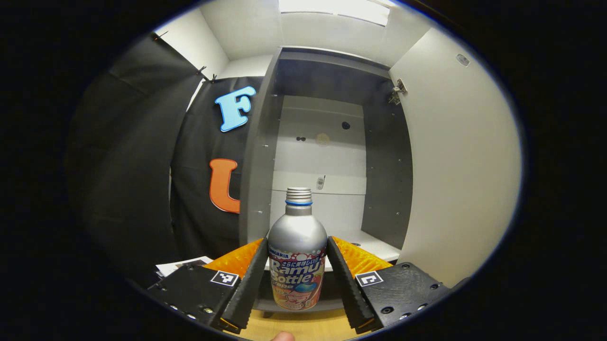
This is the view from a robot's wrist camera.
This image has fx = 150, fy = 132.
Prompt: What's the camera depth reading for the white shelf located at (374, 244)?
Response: 34.2 cm

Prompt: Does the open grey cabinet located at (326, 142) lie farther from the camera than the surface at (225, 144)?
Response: no

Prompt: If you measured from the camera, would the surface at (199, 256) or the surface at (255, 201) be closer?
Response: the surface at (255, 201)

